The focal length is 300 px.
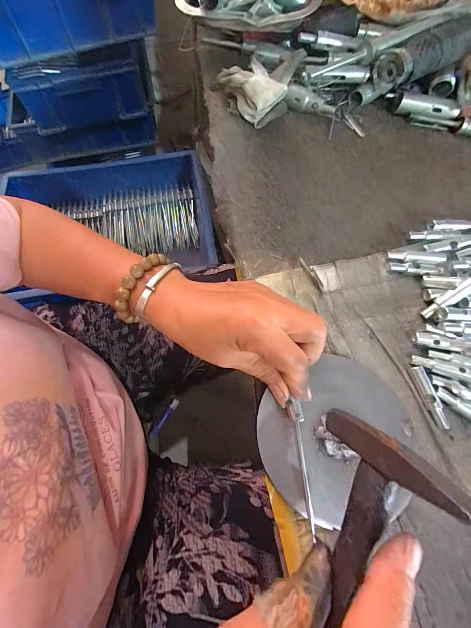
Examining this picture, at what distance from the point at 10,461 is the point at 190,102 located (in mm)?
1213

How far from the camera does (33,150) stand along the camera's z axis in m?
0.792

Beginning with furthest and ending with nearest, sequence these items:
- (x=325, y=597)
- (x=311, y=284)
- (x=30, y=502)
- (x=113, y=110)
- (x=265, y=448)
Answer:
(x=113, y=110), (x=311, y=284), (x=265, y=448), (x=30, y=502), (x=325, y=597)

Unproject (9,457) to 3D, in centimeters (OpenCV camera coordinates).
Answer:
(-16.2, 10.0, 19.9)

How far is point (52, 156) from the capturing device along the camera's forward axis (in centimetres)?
80.7

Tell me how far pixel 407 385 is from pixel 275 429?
0.130 meters

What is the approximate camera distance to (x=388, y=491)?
17.2cm

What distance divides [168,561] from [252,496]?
0.117 metres

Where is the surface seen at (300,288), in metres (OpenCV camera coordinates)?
(0.058, -0.029, 0.309)

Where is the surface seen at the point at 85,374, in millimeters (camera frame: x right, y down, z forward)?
(-187, 71, 346)

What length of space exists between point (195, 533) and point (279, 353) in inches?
10.80

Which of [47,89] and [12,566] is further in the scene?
[47,89]

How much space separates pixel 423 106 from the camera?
0.387m

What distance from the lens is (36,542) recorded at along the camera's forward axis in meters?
0.201

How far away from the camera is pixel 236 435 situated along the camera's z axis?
2.523 ft

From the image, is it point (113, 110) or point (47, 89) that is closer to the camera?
point (47, 89)

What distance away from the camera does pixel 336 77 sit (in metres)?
0.365

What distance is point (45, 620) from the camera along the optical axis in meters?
0.196

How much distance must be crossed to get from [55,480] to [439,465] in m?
0.307

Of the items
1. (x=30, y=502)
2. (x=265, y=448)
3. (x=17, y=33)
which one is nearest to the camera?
(x=30, y=502)

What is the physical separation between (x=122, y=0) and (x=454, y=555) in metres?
0.877

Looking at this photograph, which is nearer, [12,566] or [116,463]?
[12,566]

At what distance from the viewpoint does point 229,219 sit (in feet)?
1.064
